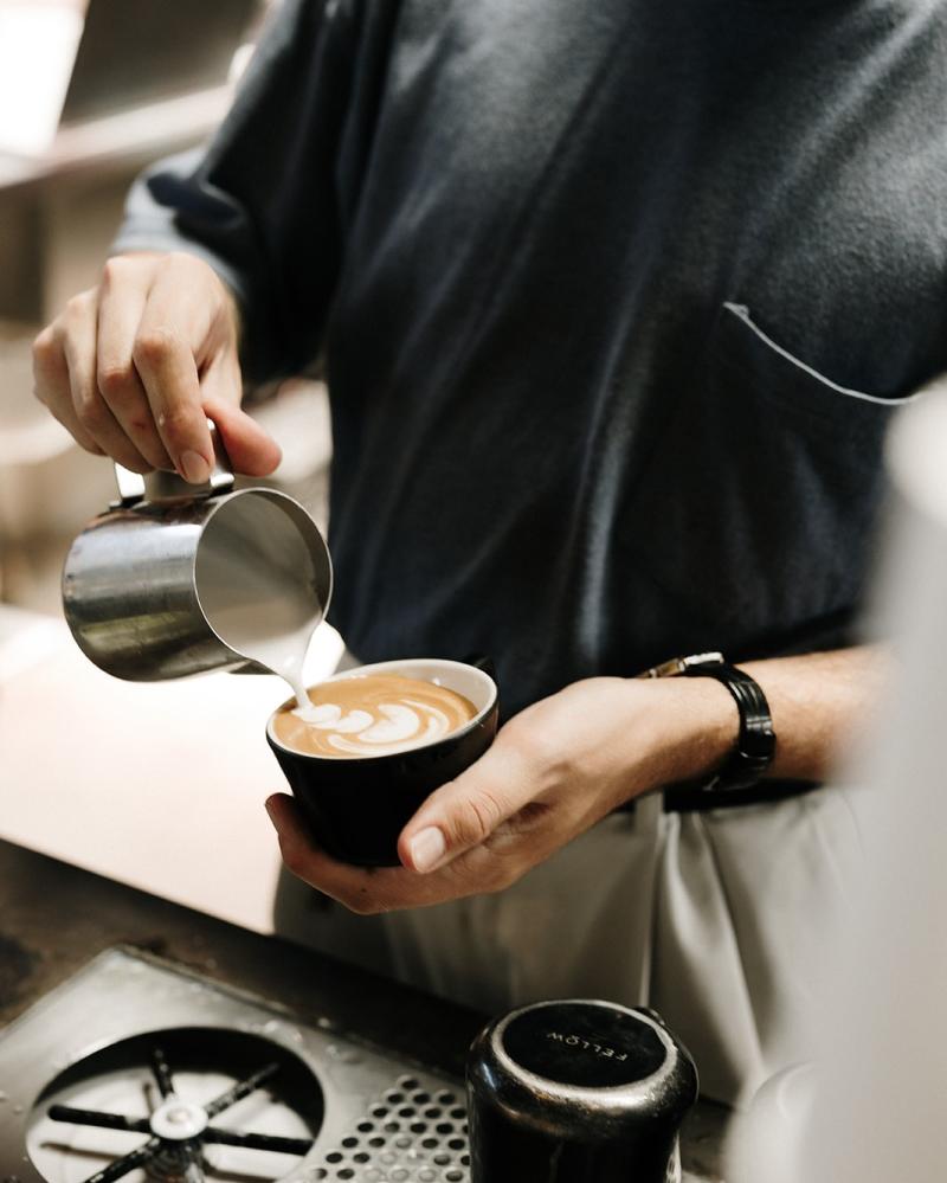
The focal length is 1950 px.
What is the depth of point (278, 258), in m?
0.972
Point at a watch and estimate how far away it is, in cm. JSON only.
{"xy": [749, 719], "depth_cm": 81.1}
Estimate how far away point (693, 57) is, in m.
0.840
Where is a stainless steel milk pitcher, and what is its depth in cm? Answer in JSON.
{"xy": [193, 576], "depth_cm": 70.7}
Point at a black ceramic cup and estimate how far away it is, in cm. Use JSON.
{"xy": [387, 780], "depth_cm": 66.5}
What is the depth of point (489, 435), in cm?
89.3
